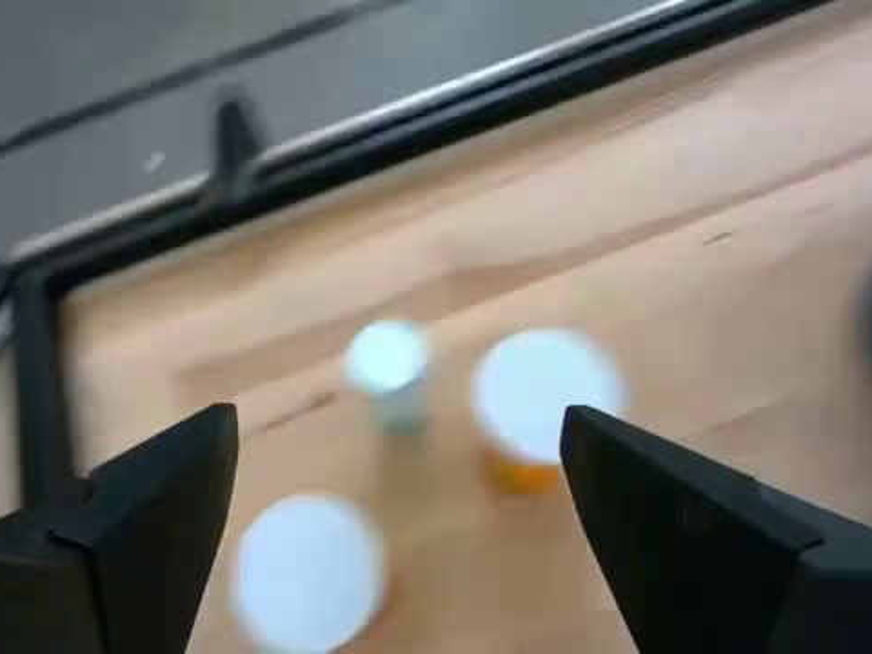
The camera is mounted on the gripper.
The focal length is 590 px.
With 3 cm more along my pointing direction, would I still be short of the white cap seen at (x=545, y=371)? (yes/no)

Yes.

Work out how far left or right the white cap seen at (x=545, y=371) is from the claw.

Right by 5.1 cm.

